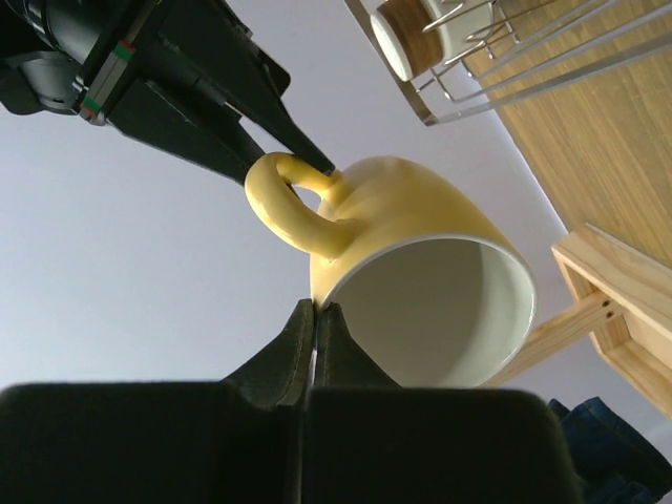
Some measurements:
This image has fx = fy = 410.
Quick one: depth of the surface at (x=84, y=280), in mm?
The z-distance from the camera to the surface at (x=84, y=280) is 630 mm.
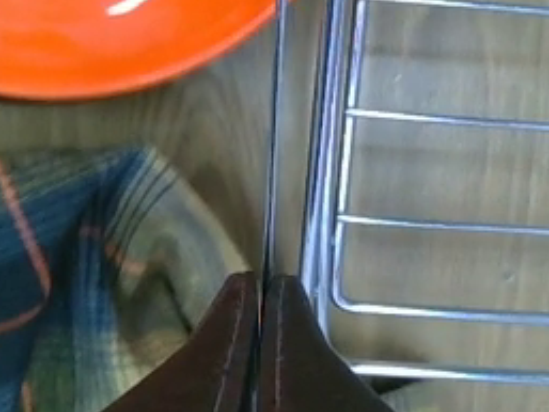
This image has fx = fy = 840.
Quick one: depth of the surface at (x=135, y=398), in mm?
The z-distance from the camera to the surface at (x=135, y=398) is 92 mm.
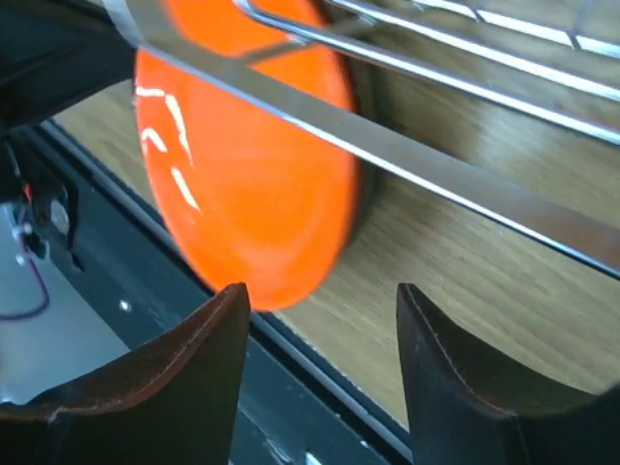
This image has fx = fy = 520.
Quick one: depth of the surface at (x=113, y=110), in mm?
The z-distance from the camera to the surface at (x=113, y=110) is 366 mm.
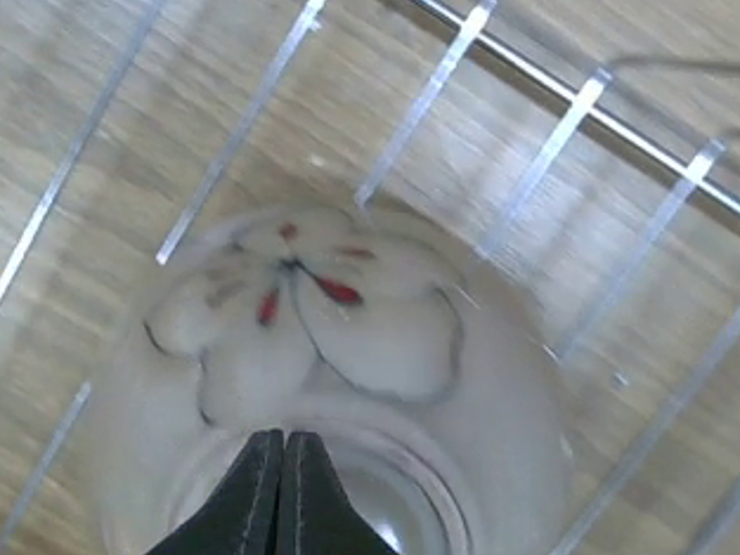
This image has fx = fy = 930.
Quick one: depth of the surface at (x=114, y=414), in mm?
The z-distance from the camera to the surface at (x=114, y=414) is 185 mm.
